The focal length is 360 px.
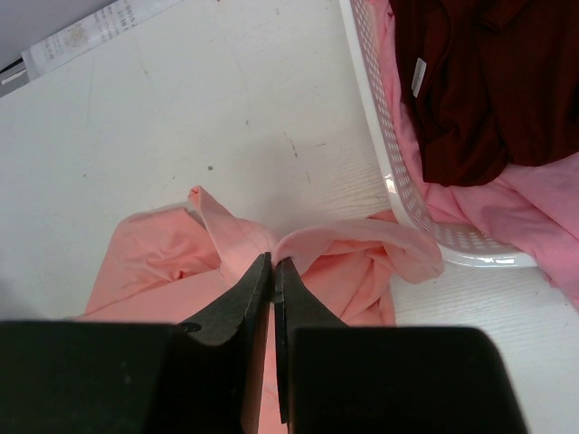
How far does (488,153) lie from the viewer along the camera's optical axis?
12.31 inches

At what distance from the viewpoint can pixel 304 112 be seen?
0.41 m

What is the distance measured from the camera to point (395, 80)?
34.2cm

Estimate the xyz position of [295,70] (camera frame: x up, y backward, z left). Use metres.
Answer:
(0.174, -0.406, -0.006)

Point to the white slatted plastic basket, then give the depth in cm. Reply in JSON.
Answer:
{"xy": [398, 171], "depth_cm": 31.9}

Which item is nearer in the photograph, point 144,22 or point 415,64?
point 415,64

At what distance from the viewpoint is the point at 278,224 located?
422 millimetres

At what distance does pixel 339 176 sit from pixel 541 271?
0.22 meters

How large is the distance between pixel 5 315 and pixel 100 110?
38.0 cm

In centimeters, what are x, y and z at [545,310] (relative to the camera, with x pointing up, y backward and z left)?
(-8.5, -33.9, -24.7)

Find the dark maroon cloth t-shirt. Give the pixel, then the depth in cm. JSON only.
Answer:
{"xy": [479, 89], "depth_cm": 32.7}

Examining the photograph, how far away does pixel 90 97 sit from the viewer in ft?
1.65

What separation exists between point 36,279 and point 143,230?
242 millimetres

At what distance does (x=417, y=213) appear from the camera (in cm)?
31.7

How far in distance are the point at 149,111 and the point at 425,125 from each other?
349mm

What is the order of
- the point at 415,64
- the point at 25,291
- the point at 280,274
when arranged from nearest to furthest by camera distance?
the point at 280,274, the point at 415,64, the point at 25,291

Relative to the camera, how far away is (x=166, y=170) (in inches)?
18.42

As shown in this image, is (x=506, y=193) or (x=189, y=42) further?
(x=189, y=42)

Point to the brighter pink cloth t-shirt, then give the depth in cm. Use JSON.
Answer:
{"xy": [535, 200], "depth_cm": 28.6}

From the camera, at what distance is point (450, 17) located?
0.31 metres
